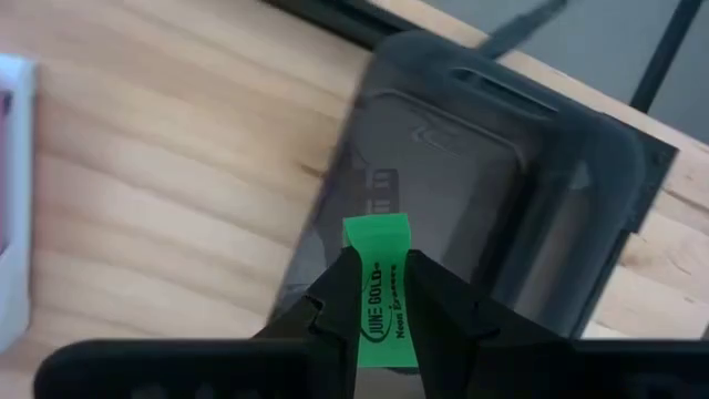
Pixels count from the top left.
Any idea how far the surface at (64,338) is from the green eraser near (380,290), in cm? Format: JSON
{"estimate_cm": 24.1}
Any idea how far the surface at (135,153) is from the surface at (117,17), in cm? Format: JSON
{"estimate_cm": 8.0}
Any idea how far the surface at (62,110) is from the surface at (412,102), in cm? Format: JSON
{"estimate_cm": 21.2}
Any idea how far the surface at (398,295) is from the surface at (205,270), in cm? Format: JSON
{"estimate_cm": 17.2}
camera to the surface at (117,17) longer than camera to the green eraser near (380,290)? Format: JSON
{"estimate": true}
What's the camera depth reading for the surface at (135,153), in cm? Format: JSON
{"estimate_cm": 22.1}
